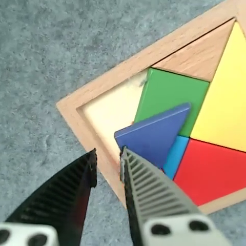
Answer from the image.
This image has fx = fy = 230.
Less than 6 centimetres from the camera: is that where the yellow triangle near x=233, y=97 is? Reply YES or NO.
NO
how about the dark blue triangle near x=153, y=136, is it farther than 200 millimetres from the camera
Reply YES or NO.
NO
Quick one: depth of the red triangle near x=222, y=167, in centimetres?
15.2 centimetres
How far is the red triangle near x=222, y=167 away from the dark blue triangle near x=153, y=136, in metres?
0.050 metres
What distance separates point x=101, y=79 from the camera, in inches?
5.5 inches
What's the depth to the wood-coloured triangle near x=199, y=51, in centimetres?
13.2 centimetres
